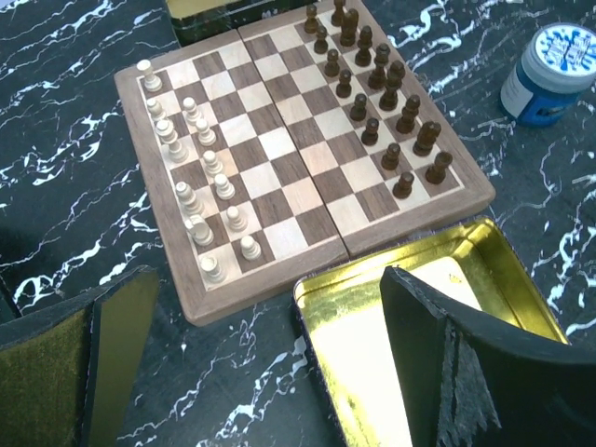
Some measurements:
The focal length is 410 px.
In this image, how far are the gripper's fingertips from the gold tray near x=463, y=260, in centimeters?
25.6 centimeters
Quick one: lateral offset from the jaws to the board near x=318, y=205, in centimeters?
right: 3.7 centimeters
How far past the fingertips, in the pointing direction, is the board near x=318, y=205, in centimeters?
16.1 centimeters
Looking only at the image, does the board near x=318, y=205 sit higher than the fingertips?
yes
